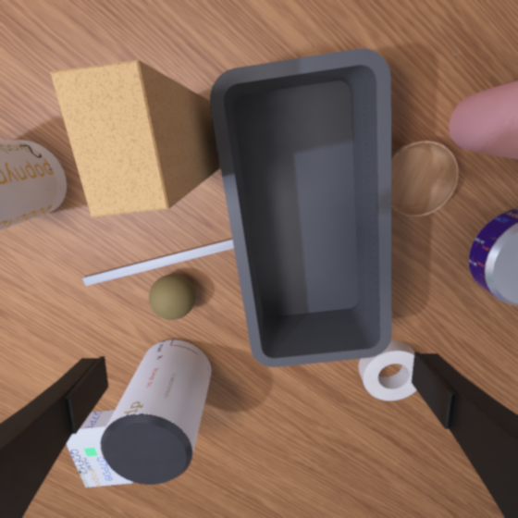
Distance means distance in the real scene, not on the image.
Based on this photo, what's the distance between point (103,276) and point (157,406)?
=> About 13.6 cm.
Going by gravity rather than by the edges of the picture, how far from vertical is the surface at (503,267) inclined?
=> About 90°.
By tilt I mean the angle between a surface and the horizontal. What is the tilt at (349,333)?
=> About 90°.
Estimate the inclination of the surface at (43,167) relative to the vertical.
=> About 0°.
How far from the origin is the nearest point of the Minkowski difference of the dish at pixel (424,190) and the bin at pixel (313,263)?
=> About 1.1 cm.
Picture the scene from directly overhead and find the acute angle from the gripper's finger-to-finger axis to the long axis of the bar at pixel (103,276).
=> About 15°.
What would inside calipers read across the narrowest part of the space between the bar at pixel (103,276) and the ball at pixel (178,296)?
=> About 0.9 cm.
